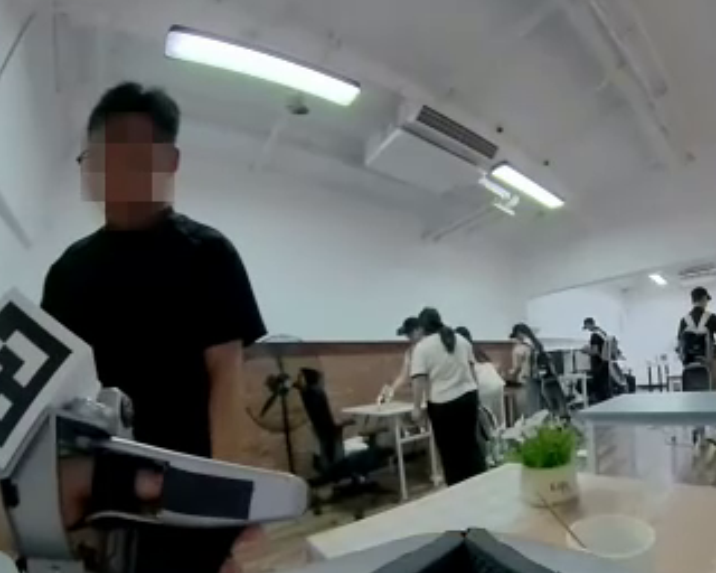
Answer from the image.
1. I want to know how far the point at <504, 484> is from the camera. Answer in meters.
0.60 meters
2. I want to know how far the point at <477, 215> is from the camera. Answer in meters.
3.51 meters
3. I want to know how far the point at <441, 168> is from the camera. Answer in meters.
2.76 meters
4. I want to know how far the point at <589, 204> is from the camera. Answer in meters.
3.62 meters
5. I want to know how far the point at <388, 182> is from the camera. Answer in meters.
3.55 meters
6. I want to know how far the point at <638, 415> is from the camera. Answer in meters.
1.00 meters
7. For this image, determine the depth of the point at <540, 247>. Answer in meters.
4.19 meters
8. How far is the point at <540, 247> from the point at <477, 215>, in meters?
1.38 meters
